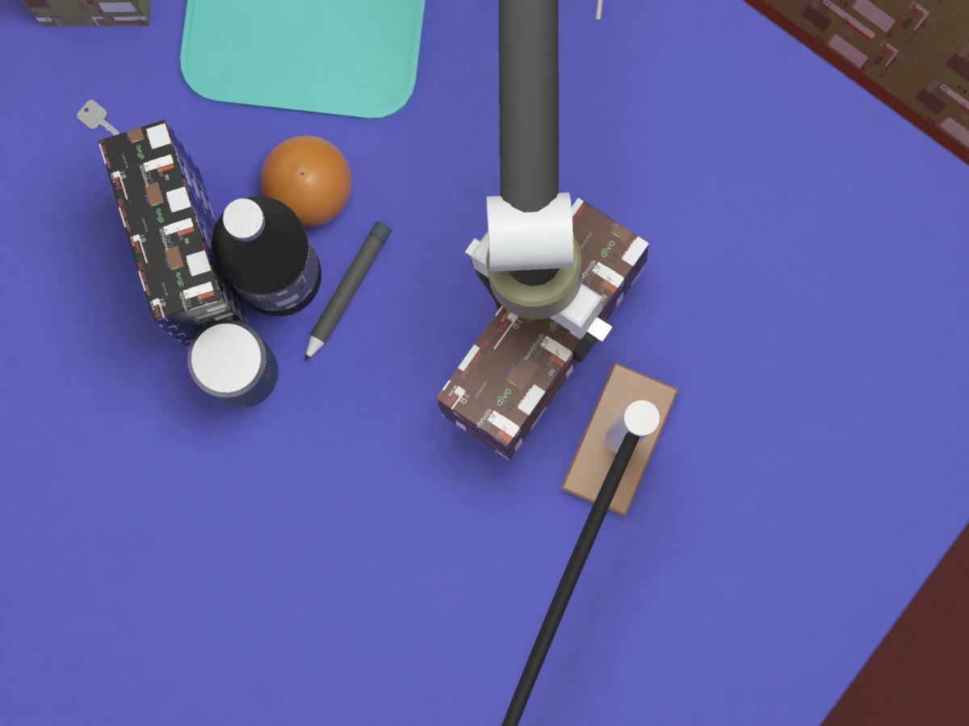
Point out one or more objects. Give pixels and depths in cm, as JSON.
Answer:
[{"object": "key", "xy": [95, 117], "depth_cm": 192.2}, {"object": "marker", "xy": [347, 287], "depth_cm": 189.4}]

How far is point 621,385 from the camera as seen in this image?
1887 millimetres

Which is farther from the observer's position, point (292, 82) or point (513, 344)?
point (292, 82)

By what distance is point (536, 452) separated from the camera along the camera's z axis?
1.896 m

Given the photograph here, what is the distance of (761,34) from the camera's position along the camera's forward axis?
76.20 inches

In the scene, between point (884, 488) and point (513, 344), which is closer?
point (513, 344)

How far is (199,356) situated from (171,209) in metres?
0.142

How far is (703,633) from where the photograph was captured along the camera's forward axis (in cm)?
188.0

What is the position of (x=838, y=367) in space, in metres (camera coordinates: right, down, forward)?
(0.317, 0.004, 1.905)

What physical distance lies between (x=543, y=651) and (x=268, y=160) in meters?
0.510

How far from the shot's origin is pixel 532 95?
148.1 centimetres

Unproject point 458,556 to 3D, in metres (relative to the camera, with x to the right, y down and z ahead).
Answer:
(-0.023, 0.172, 1.886)

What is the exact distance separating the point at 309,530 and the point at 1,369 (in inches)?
12.30

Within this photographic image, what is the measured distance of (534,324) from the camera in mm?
1761

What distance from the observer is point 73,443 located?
1.895m

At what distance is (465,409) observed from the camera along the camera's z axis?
174.8 centimetres

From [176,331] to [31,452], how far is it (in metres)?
0.209
